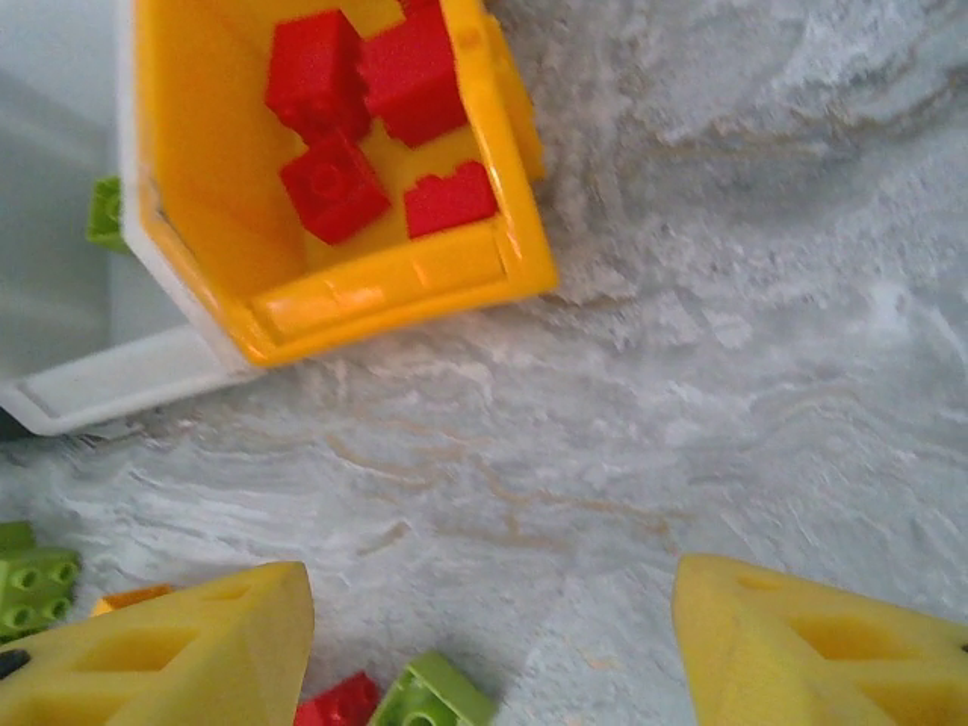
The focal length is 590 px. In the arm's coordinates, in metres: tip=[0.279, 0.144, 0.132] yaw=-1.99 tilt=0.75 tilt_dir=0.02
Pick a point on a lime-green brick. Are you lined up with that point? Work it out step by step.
Lime-green brick: at (431, 694)
Where the gripper would land if lowered straight down: (617, 538)
Offset right in the image ~ -0.062 m
Offset up in the image ~ -0.050 m
Image right, in the arm's axes = (cos(yaw), sin(yaw)) = (cos(-1.99), sin(-1.99)) = (-0.407, -0.913)
Image up, in the arm's axes = (-sin(yaw), cos(yaw)) = (0.913, -0.407)
Move = offset right * image right + offset up * image up = -0.062 * (-0.407, -0.913) + (-0.050) * (0.913, -0.407) = (-0.020, 0.077) m
Target = tip + move = (0.279, 0.144) + (-0.020, 0.077) = (0.259, 0.221) m
Distance to move = sqrt((-0.020)**2 + 0.077**2) = 0.080 m
Lined up (within 0.02 m)? 0.080 >= 0.02, so no
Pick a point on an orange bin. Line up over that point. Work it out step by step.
Orange bin: at (291, 295)
Where the gripper would land if lowered straight down: (617, 538)
Offset right in the image ~ -0.099 m
Offset up in the image ~ 0.084 m
Image right, in the arm's axes = (cos(yaw), sin(yaw)) = (cos(-1.99), sin(-1.99)) = (-0.407, -0.913)
Image up, in the arm's axes = (-sin(yaw), cos(yaw)) = (0.913, -0.407)
Move = offset right * image right + offset up * image up = -0.099 * (-0.407, -0.913) + 0.084 * (0.913, -0.407) = (0.117, 0.056) m
Target = tip + move = (0.279, 0.144) + (0.117, 0.056) = (0.396, 0.200) m
Distance to move = sqrt(0.117**2 + 0.056**2) = 0.130 m
Already lined up (within 0.02 m)? 0.130 >= 0.02, so no
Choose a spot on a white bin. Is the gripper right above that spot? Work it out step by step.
White bin: at (112, 366)
Where the gripper would land if lowered straight down: (617, 538)
Offset right in the image ~ -0.188 m
Offset up in the image ~ 0.067 m
Image right, in the arm's axes = (cos(yaw), sin(yaw)) = (cos(-1.99), sin(-1.99)) = (-0.407, -0.913)
Image up, in the arm's axes = (-sin(yaw), cos(yaw)) = (0.913, -0.407)
Move = offset right * image right + offset up * image up = -0.188 * (-0.407, -0.913) + 0.067 * (0.913, -0.407) = (0.138, 0.144) m
Target = tip + move = (0.279, 0.144) + (0.138, 0.144) = (0.417, 0.288) m
Distance to move = sqrt(0.138**2 + 0.144**2) = 0.199 m
Lined up (within 0.02 m)? 0.199 >= 0.02, so no
